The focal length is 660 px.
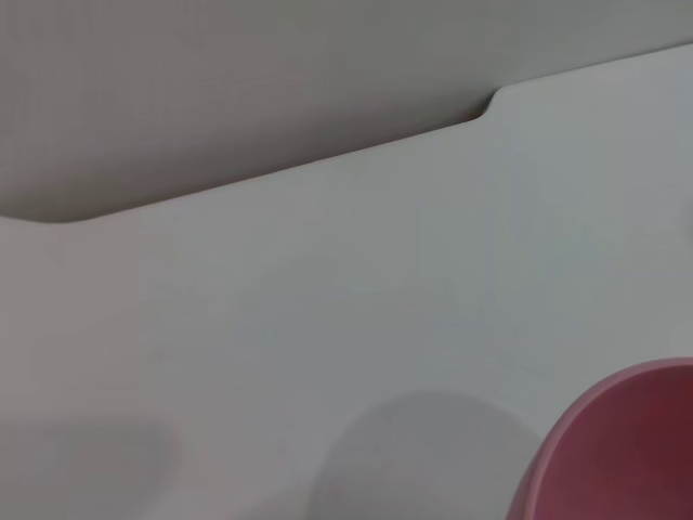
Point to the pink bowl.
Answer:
(617, 449)

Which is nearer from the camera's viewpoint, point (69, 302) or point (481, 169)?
point (69, 302)

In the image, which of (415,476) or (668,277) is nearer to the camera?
(415,476)

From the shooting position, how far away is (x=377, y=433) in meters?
0.320

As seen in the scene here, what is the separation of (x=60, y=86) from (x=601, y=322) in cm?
33.1

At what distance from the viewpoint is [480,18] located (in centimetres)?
45.1

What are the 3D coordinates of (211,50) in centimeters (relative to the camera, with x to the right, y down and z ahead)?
(-6.5, -10.9, 34.0)

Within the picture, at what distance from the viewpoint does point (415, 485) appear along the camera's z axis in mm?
310

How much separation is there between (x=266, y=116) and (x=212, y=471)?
215 mm

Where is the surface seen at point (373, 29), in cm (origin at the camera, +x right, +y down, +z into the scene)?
(2.0, -14.0, 39.8)

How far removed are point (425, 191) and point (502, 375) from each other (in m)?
0.137

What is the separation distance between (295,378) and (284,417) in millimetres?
22

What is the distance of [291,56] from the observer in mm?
377

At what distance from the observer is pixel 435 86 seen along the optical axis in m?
0.486

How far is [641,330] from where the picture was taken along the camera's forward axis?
1.366 ft

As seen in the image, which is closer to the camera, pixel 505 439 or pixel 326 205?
pixel 505 439

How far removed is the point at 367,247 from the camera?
394mm

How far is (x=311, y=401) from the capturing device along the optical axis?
12.61 inches
